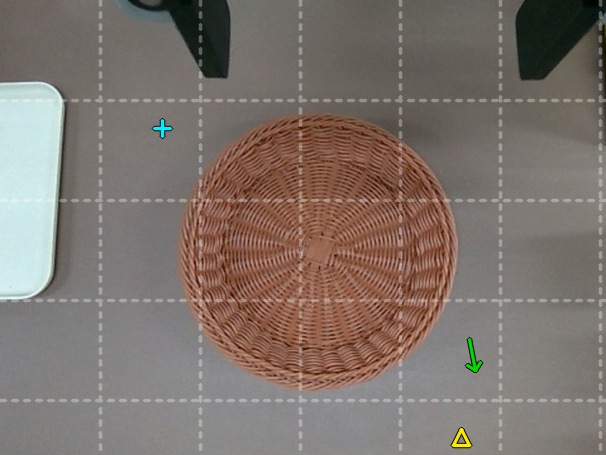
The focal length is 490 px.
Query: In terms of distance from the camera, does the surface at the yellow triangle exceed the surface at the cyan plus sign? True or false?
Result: false
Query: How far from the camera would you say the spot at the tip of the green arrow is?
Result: 53.8cm
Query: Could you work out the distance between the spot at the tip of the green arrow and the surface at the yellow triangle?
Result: 7.4cm
